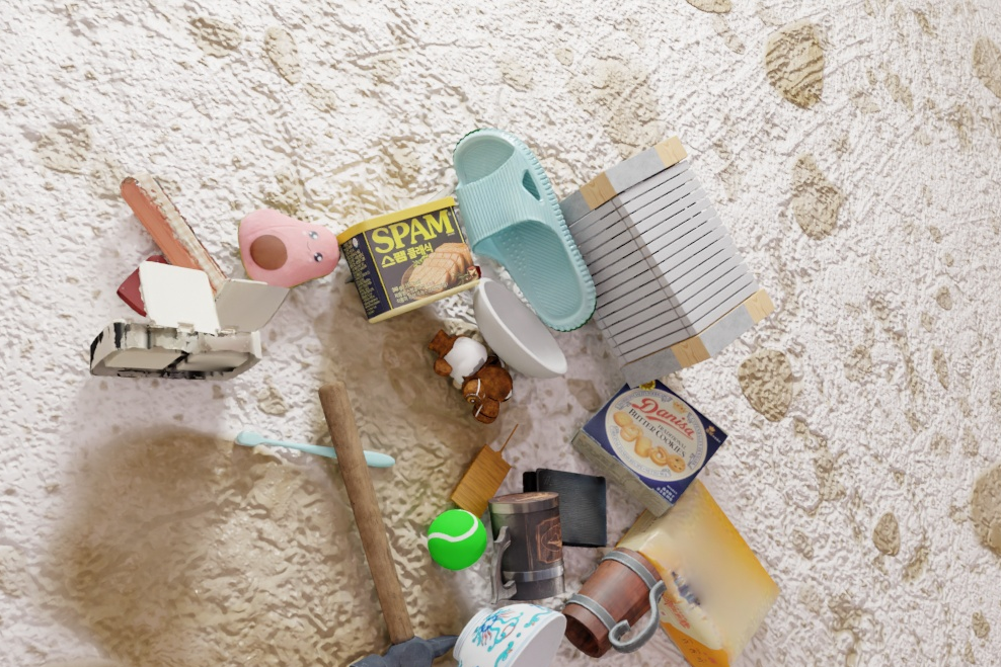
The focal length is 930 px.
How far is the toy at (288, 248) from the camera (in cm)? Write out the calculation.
Edge pixels: (239, 248), (339, 248)
Physical span across the line of sight ≈ 10.8 cm
Apparent span = 339 - 239 = 100 px
Depth = focal length × physical span / apparent span = 930 × 10.8 / 100 = 100.4 cm
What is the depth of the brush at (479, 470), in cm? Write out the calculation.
Edge pixels: (517, 425), (463, 509)
Physical span across the line of sight ≈ 11.6 cm
Apparent span = √((517 - 463)² + (509 - 425)²) = 100 px
Depth = focal length × physical span / apparent span = 930 × 11.6 / 100 = 107.9 cm
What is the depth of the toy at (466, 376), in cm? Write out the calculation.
Edge pixels: (433, 337), (499, 413)
Physical span across the line of sight ≈ 11.7 cm
Apparent span = √((499 - 433)² + (413 - 337)²) = 101 px
Depth = focal length × physical span / apparent span = 930 × 11.7 / 101 = 107.7 cm
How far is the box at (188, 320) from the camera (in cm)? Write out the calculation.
Edge pixels: (103, 329), (261, 357)
Physical span across the line of sight ≈ 14.9 cm
Apparent span = √((261 - 103)² + (357 - 329)²) = 160 px
Depth = focal length × physical span / apparent span = 930 × 14.9 / 160 = 86.6 cm
